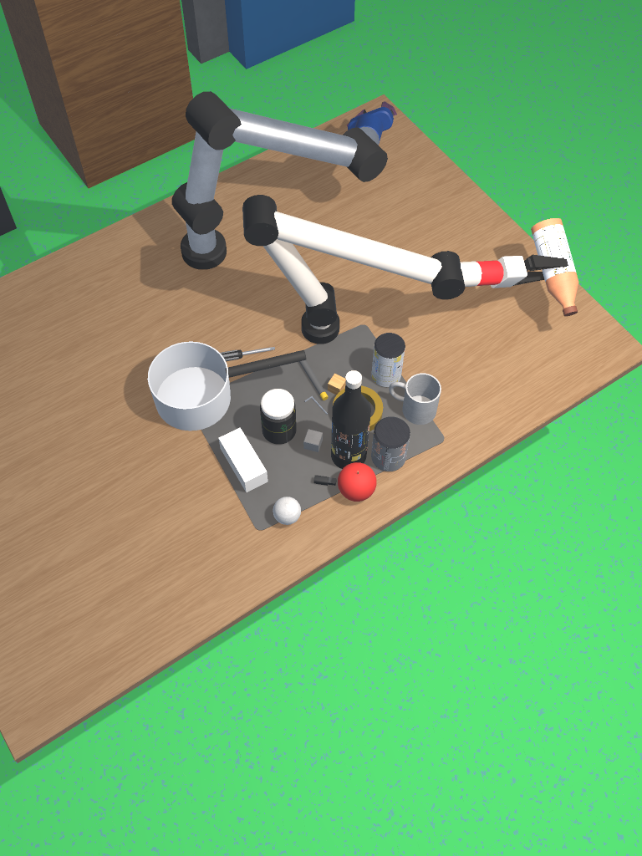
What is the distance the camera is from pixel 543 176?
366.5cm

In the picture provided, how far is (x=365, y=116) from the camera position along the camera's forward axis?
2201mm

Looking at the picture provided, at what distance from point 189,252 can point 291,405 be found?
1.784 feet

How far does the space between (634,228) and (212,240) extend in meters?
1.950

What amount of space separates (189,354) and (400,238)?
61.8 cm

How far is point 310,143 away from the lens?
80.91 inches

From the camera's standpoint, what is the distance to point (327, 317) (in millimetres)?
2087

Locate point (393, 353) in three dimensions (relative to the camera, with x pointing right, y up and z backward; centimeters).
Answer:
(15.2, 15.8, -200.6)

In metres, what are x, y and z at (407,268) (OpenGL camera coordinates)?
(0.173, 0.318, -1.898)

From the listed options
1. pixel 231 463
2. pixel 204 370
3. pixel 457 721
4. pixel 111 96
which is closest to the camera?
pixel 231 463

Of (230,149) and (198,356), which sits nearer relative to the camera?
(198,356)

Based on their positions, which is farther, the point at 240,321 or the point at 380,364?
the point at 240,321

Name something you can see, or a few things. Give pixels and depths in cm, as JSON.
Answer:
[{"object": "marker", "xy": [313, 379], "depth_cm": 210.0}, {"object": "mug", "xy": [419, 392], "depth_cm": 208.0}]

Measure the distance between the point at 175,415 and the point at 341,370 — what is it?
38.8 cm

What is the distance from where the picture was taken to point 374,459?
78.22 inches

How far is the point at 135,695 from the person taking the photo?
266.8 cm

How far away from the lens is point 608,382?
2125 mm

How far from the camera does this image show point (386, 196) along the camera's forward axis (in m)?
2.395
